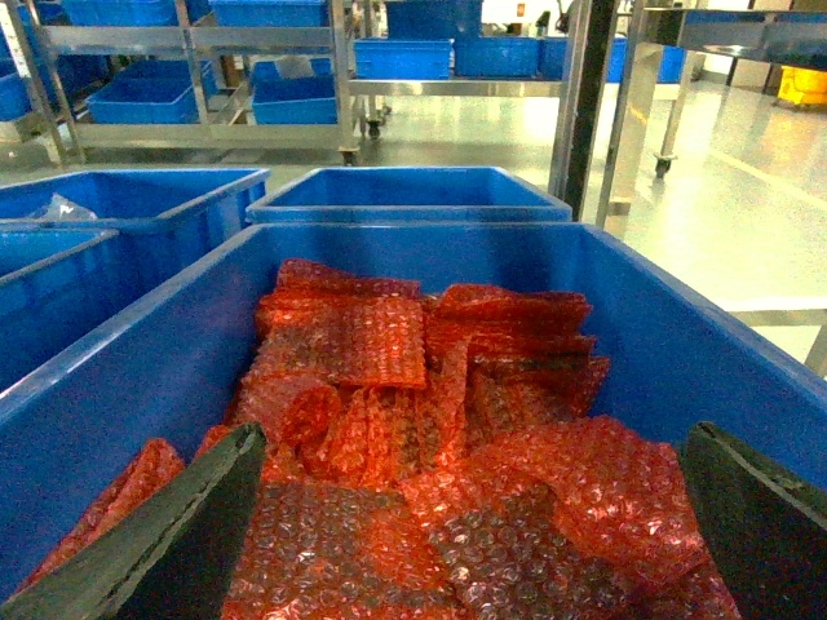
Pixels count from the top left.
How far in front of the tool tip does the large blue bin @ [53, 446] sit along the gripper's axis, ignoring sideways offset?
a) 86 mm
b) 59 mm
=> a
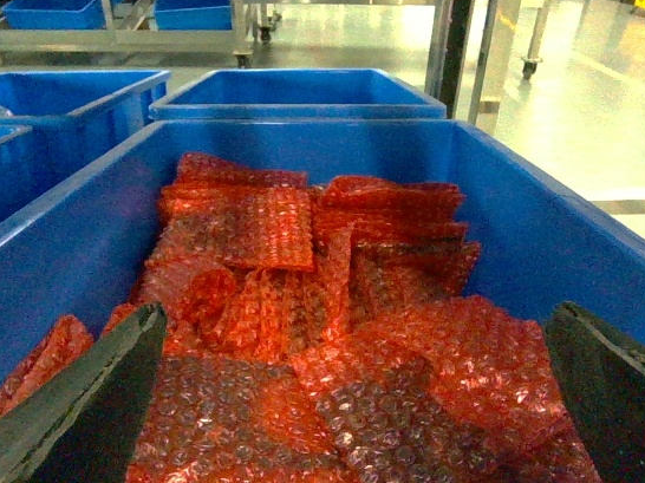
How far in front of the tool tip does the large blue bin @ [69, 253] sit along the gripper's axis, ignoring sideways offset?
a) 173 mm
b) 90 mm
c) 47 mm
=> a
